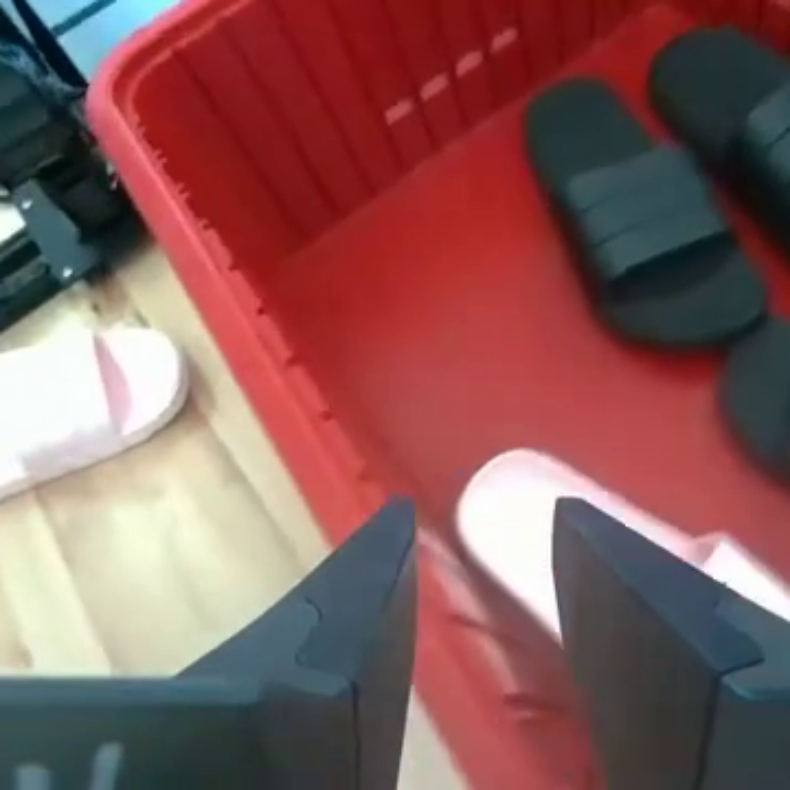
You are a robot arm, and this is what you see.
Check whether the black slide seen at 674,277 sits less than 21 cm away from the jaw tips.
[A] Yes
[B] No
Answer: [B] No
